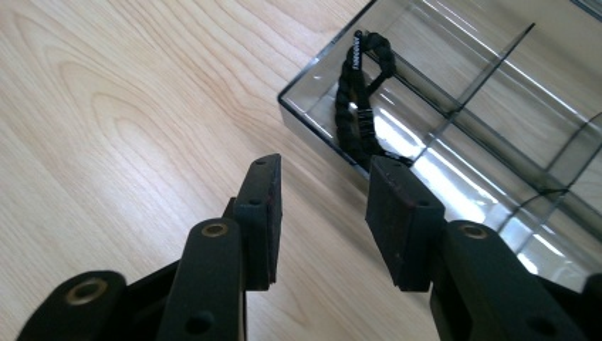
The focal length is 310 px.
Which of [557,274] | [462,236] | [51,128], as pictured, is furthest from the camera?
[51,128]

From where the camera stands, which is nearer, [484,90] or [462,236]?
[462,236]

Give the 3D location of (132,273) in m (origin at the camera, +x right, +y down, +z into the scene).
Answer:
(-0.087, 0.054, 0.160)

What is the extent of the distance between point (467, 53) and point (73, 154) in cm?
23.1

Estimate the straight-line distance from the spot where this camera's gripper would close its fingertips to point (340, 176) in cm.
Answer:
5.5

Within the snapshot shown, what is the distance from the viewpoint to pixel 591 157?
16.4 cm

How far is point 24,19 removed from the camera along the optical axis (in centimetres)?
18.8

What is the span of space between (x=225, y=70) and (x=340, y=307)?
0.144 meters

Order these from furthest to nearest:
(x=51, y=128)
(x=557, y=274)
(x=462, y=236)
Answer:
(x=51, y=128)
(x=557, y=274)
(x=462, y=236)

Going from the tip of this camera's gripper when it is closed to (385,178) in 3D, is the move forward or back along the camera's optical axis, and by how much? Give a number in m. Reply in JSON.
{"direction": "back", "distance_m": 0.022}

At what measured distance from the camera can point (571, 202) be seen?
160 mm

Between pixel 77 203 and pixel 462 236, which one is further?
pixel 77 203

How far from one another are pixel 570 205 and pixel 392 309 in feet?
0.353

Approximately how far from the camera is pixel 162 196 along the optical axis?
0.166 m

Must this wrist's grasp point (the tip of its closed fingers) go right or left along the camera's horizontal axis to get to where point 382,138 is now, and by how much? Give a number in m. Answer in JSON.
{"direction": "right", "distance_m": 0.036}

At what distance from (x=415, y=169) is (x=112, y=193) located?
6.47 inches

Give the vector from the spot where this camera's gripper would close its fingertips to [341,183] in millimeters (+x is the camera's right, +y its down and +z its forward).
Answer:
(13, 1, 53)

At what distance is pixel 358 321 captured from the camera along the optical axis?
15.3cm

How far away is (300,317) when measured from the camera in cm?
15.4

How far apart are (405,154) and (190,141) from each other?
0.118 metres

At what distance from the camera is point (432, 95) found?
0.565ft

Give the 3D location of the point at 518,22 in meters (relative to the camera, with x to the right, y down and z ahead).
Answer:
(0.128, -0.087, 0.179)

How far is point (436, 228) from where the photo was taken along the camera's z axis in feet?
0.245

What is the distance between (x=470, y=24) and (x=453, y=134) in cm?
6.9

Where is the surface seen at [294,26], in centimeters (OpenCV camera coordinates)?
(-0.3, -8.6, 18.3)

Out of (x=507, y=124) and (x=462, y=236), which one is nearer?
(x=462, y=236)

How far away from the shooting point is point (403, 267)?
80 millimetres
